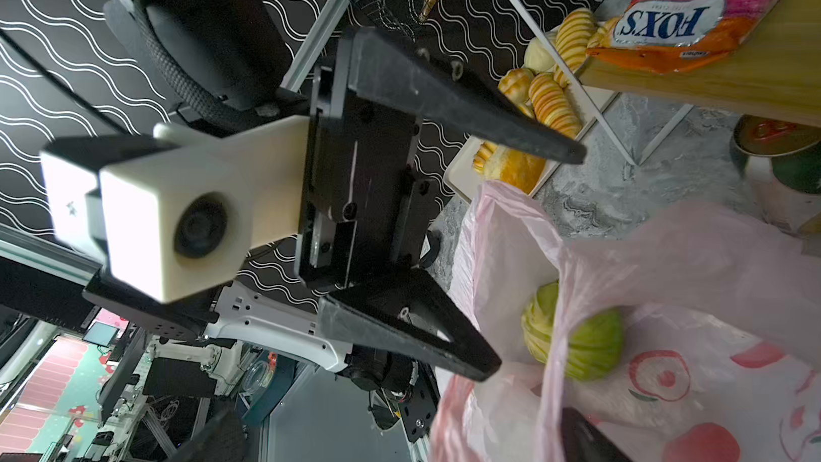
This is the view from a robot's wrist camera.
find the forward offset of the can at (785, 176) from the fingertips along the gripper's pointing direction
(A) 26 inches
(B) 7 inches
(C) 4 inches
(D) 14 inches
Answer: (B)
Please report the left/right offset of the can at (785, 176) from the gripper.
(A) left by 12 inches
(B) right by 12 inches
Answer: (B)
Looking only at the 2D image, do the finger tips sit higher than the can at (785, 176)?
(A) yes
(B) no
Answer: (B)
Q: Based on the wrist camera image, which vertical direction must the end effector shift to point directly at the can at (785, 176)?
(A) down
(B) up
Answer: (B)
